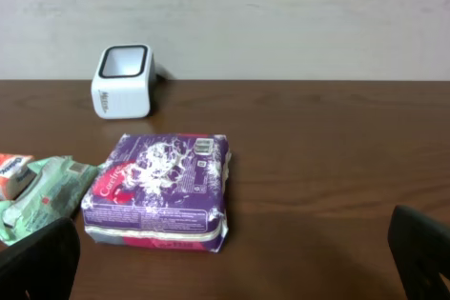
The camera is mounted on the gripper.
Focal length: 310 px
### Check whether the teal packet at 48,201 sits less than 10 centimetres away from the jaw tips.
Nope

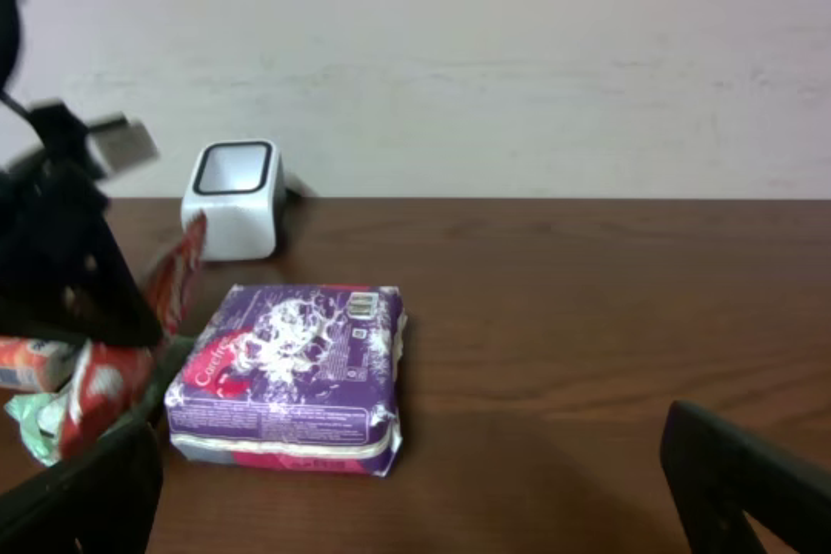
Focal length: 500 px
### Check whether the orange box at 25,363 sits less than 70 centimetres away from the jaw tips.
Yep

